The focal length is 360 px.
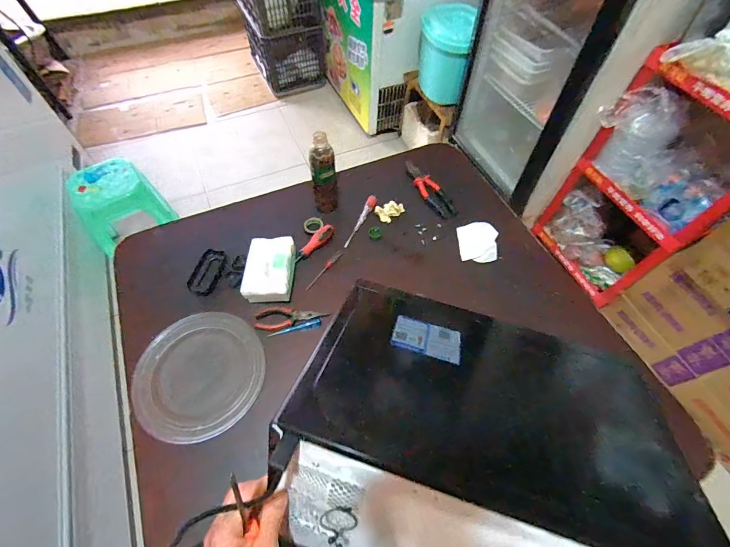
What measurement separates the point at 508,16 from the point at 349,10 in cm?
95.9

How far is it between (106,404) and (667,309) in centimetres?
202.6

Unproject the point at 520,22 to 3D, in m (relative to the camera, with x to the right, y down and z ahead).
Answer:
(0.576, -0.931, 1.318)

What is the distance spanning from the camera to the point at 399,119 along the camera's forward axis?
2.151 metres

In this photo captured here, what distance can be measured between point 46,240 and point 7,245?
189mm

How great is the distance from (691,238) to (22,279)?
2.158 m

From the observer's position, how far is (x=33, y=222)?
52.12 inches

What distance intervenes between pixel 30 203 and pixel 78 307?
0.449 m

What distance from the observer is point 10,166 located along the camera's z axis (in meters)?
1.363

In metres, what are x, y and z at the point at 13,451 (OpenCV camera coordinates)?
(-0.836, 0.424, 0.849)

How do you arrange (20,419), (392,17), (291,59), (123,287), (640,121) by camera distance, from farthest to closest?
1. (291,59)
2. (392,17)
3. (640,121)
4. (20,419)
5. (123,287)

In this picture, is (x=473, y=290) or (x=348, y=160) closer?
(x=473, y=290)

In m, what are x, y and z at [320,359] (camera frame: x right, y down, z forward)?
(-0.052, 0.100, 0.417)

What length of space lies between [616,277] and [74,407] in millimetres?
1970

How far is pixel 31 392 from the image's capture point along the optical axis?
3.215ft

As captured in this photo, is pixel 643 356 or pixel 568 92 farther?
pixel 643 356

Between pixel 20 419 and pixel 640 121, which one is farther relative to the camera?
pixel 640 121

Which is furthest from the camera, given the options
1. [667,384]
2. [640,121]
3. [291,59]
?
[291,59]

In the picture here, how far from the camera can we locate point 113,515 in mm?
1012

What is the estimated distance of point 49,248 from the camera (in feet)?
4.392

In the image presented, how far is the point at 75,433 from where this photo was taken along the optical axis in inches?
40.94

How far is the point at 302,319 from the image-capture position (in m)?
0.769

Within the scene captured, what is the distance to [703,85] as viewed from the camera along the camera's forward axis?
38.41 inches
